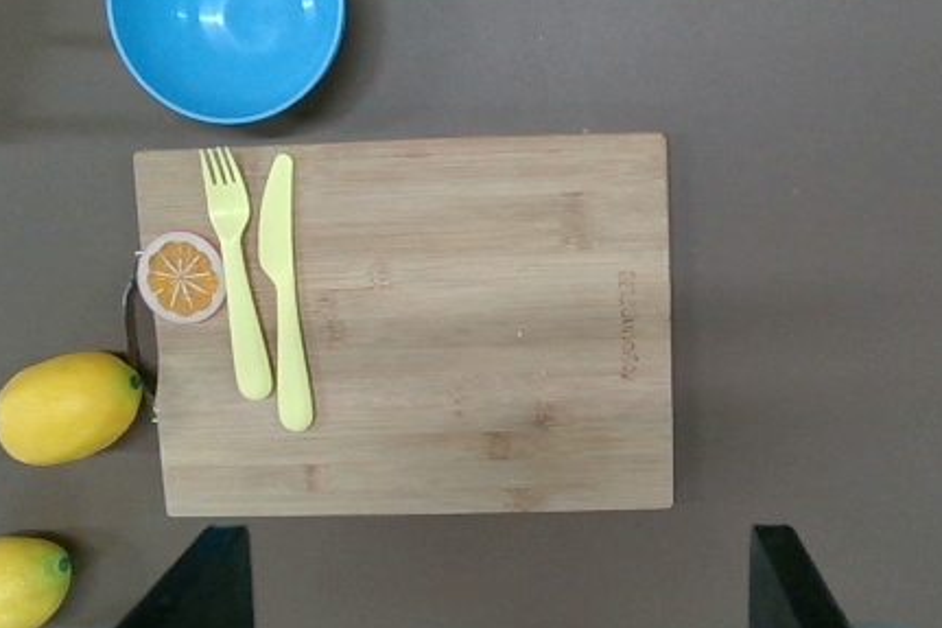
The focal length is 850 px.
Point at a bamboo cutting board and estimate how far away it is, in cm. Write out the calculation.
Position in the image: (488, 274)
Edge pixels: (158, 333), (669, 321)
Size in pixels = √((669 − 158)² + (333 − 321)²) = 511 px
Actual size ≈ 32.4 cm
Depth = focal length × actual size / size in pixels = 850 × 32.4 / 511 = 53.9 cm
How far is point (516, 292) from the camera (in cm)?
52.7
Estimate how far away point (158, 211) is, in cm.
52.8
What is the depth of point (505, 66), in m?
0.524
